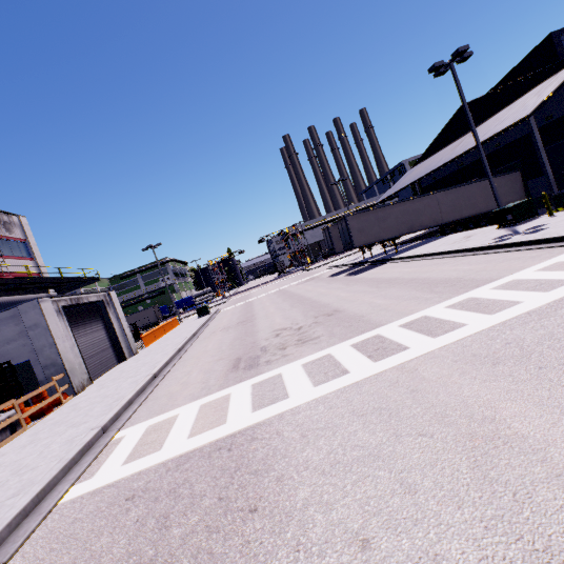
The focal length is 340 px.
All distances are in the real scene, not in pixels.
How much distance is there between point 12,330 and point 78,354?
122 inches

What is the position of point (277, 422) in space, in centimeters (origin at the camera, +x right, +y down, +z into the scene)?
(-9, 256, 614)

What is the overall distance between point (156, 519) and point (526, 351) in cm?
605

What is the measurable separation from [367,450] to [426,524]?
134cm

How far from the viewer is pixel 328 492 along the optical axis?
3909 millimetres

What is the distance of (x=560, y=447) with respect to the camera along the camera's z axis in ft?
11.0

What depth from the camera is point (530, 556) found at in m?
2.52

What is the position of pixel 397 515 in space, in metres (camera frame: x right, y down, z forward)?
(1.12, 2.26, 3.28)

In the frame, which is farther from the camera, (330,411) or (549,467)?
(330,411)

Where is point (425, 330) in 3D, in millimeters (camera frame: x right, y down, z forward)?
(3395, 1163, 8000)

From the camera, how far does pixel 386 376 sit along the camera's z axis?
6.37m

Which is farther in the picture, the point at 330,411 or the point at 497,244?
the point at 497,244

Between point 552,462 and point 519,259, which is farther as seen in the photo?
point 519,259

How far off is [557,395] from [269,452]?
391 centimetres

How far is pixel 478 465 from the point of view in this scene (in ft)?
11.5

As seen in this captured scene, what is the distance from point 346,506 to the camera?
11.9ft

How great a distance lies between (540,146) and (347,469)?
23.0 m

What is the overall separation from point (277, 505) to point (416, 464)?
169 cm

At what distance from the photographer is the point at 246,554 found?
3477 mm

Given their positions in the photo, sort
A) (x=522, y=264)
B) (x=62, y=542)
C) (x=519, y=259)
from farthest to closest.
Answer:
1. (x=519, y=259)
2. (x=522, y=264)
3. (x=62, y=542)

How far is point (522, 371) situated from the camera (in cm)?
489

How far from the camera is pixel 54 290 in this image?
103ft

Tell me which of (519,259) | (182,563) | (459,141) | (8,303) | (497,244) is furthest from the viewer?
(459,141)
